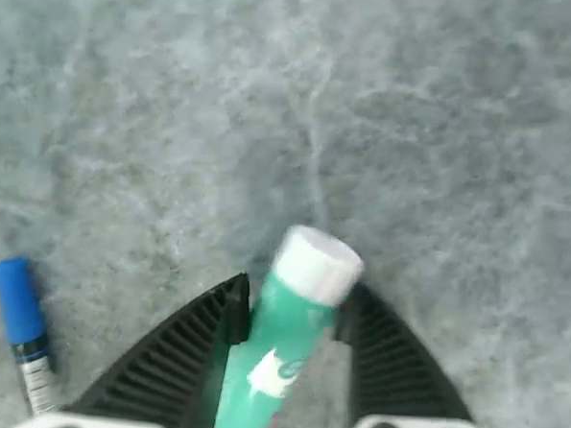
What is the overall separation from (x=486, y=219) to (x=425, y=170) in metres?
0.02

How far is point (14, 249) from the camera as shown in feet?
0.43

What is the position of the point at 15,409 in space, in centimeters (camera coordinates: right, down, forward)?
(-9.1, 6.6, 14.5)

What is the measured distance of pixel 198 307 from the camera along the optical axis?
109 millimetres

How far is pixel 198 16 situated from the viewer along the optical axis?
11.0cm

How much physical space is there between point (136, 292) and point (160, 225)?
0.02 metres

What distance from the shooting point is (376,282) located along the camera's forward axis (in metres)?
0.11

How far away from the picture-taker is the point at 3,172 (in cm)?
12.7

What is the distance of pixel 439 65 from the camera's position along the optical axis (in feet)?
0.33

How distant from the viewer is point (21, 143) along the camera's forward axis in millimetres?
124

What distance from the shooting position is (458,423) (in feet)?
0.25

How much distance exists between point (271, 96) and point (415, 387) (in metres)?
0.07

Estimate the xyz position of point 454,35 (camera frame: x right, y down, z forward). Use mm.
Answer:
(38, -41, 100)

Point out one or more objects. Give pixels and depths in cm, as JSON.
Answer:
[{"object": "green glue stick", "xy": [279, 342], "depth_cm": 11.3}]

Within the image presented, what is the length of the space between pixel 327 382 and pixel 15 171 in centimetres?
10.8
